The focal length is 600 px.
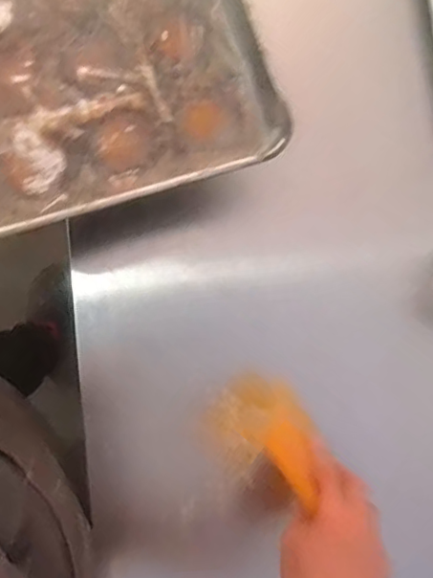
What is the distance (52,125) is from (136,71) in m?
0.107

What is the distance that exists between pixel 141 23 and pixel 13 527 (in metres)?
0.497

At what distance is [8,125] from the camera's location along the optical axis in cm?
57.7

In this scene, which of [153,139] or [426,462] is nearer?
[153,139]

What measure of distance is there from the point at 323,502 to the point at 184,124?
38.7cm

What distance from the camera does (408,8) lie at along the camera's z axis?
796 mm

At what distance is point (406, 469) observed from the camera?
866mm

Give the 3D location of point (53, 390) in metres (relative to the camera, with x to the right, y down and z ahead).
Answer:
(-0.349, 0.213, 1.248)

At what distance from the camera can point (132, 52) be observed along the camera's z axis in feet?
1.999

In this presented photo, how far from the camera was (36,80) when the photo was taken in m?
0.585

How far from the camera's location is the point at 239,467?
713mm

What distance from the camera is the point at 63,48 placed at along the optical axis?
1.954 ft

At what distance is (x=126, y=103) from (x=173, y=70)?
62 millimetres

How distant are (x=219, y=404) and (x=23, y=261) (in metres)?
0.942

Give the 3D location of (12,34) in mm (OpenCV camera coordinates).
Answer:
(-215, -269, 587)

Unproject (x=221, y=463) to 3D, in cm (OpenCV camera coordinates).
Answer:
(0.1, 19.9, 72.4)

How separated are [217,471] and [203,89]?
0.434m

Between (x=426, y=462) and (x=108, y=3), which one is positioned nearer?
(x=108, y=3)

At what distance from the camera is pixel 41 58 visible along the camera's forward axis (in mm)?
590

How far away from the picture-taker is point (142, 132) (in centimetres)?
60.1
